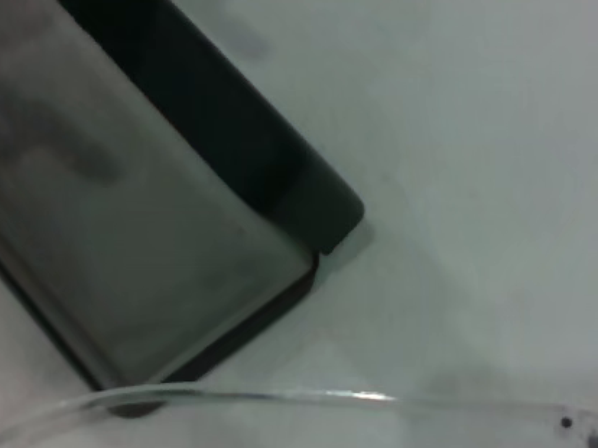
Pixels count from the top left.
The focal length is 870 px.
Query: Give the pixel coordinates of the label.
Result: I can't find the label in this picture.
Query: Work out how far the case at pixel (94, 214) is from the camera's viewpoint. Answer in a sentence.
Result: The depth is 25.9 cm.
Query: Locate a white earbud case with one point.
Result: I'd need a view that shows the white earbud case, and this one doesn't.
